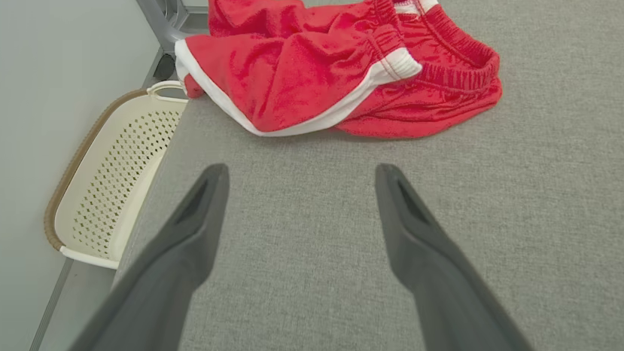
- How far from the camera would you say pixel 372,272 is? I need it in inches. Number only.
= 9.3
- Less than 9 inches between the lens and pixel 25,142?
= No
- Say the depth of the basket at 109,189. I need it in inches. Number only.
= 23.9
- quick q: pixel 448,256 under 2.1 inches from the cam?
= No
